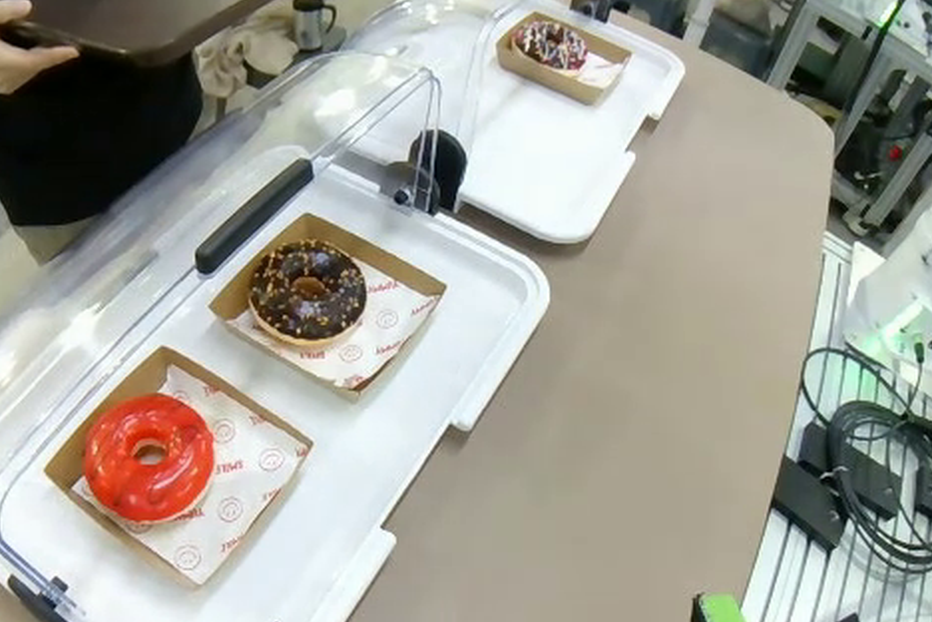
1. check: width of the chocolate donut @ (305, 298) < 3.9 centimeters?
no
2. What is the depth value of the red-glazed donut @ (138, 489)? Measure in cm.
I'd say 44 centimeters.
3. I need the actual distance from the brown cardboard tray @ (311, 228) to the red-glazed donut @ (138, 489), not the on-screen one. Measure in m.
I'd say 0.27 meters.
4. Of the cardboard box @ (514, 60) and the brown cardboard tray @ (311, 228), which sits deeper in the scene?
The cardboard box is deeper.
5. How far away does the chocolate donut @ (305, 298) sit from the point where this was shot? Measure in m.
Depth: 0.54 meters.
